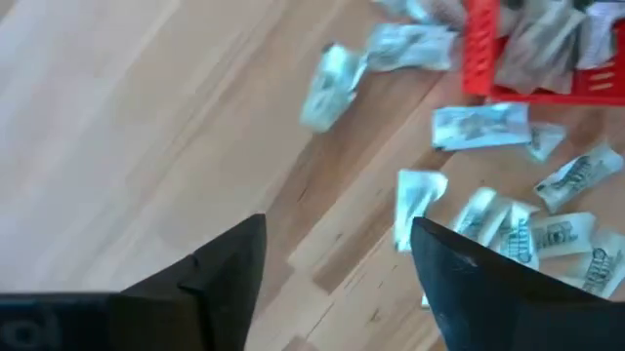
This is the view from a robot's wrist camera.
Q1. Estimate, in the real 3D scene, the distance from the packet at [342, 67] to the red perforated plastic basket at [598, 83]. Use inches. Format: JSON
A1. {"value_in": 6.8}

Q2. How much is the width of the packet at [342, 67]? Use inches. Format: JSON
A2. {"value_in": 1.3}

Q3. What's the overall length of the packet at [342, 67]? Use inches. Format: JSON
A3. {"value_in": 2.4}

